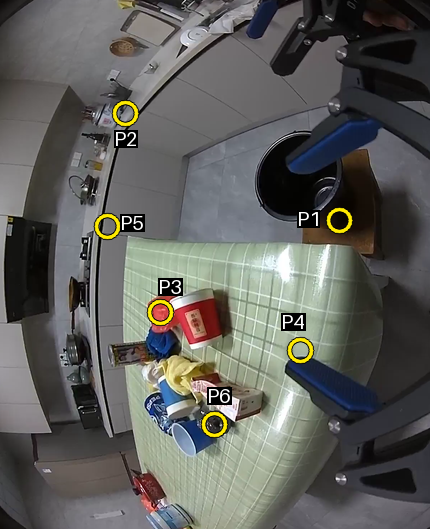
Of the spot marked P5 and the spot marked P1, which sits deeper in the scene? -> The farther one is the spot marked P5.
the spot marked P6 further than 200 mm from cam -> Yes
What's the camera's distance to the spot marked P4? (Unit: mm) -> The depth is 228 mm.
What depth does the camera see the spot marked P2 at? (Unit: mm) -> 1447 mm from the camera.
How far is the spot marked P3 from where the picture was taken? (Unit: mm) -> The spot marked P3 sits about 396 mm away.
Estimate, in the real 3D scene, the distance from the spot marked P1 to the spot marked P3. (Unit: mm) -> 550 mm
